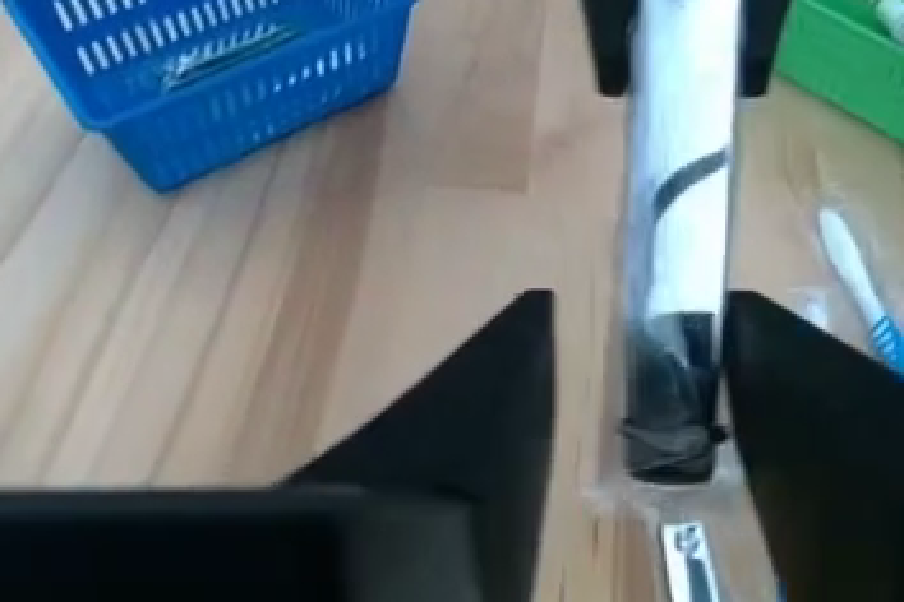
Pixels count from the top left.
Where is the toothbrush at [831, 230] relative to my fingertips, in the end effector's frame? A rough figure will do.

In the end effector's own frame, reaching the toothbrush at [831, 230] takes a move of 106 mm right, 87 mm down and 245 mm forward.

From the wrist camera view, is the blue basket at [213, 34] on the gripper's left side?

Yep.

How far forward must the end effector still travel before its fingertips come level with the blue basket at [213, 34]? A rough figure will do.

The forward offset of the blue basket at [213, 34] from the gripper's fingertips along the approach axis is 334 mm.

